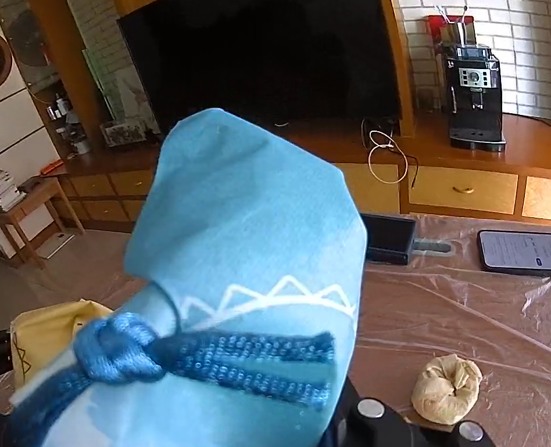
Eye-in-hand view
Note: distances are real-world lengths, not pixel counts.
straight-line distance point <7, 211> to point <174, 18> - 1.71 metres.
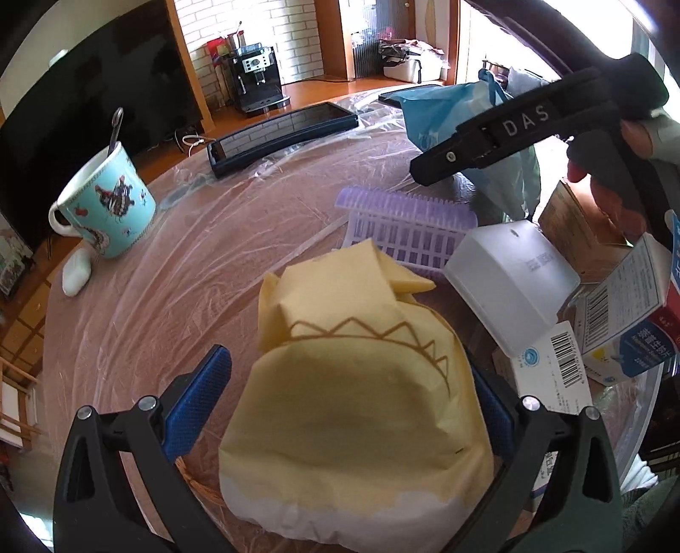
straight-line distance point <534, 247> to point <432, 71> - 1.66 metres.
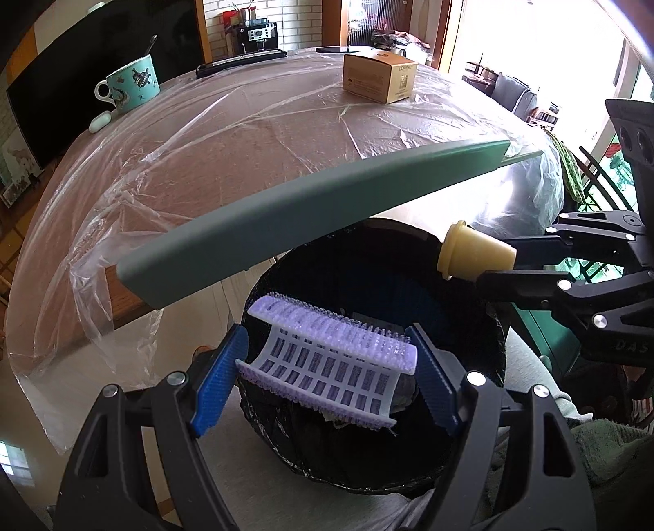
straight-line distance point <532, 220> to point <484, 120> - 0.27 metres.
